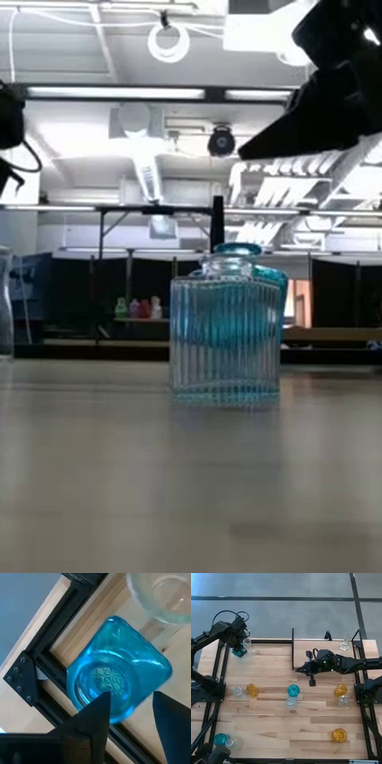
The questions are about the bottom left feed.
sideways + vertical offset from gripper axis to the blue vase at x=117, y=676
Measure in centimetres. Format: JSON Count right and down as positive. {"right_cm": -1.1, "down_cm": -0.9}
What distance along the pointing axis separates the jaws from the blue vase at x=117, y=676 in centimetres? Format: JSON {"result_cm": 1.9}
